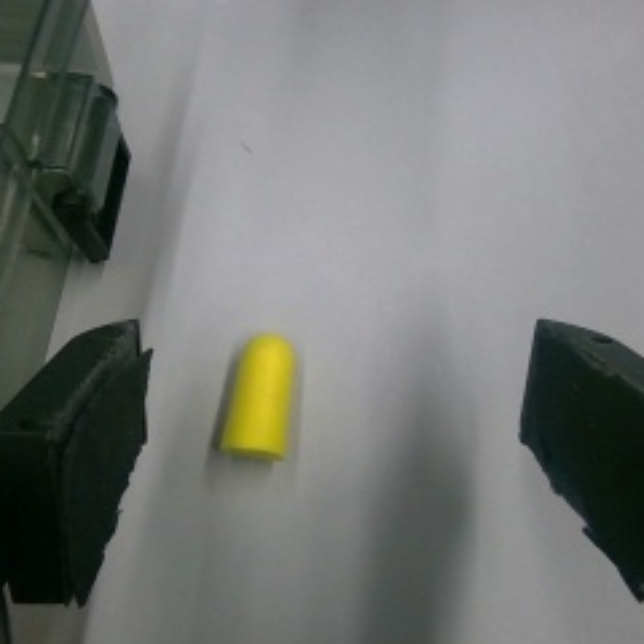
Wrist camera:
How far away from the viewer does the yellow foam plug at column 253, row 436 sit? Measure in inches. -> The yellow foam plug at column 253, row 436 sits about 4.3 in away.
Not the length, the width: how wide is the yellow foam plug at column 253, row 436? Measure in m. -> I'd say 0.011 m.
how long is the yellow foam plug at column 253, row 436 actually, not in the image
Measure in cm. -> I'd say 2.4 cm.
